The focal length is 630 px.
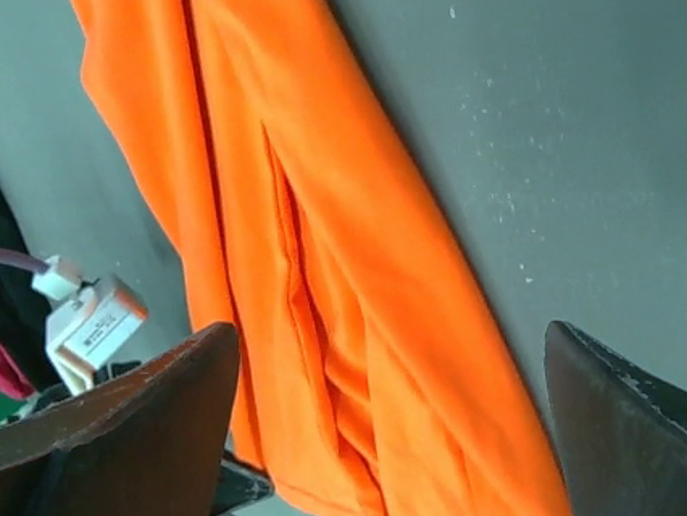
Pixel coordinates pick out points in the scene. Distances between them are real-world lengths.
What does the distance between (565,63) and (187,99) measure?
15.7 cm

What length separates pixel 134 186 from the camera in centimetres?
36.7

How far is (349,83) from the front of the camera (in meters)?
0.208

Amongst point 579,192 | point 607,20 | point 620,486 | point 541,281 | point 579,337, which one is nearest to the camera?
point 620,486

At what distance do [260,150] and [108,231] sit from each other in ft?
0.664

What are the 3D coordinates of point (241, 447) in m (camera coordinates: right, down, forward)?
(-0.061, 0.114, 0.388)

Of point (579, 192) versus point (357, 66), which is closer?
point (579, 192)

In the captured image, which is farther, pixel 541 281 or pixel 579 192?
pixel 541 281

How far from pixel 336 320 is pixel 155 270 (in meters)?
0.167

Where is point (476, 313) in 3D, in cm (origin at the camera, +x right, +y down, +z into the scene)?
(4.7, 2.0, 22.1)

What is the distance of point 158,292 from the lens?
0.412 metres

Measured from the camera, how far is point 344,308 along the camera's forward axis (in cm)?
26.5

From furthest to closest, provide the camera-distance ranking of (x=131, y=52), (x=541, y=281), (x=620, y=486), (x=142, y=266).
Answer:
(x=142, y=266)
(x=131, y=52)
(x=541, y=281)
(x=620, y=486)

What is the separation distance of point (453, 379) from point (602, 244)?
0.076 metres

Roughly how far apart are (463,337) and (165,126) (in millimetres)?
156

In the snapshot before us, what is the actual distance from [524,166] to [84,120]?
27.6cm

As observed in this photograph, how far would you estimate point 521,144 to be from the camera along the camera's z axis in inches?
7.33

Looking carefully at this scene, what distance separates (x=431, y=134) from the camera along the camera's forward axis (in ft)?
0.681

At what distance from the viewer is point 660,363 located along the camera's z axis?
187mm

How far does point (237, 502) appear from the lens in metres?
0.405

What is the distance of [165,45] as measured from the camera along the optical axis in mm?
252

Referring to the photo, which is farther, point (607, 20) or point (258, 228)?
point (258, 228)

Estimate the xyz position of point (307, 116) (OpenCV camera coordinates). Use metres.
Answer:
(-0.012, -0.048, 0.214)
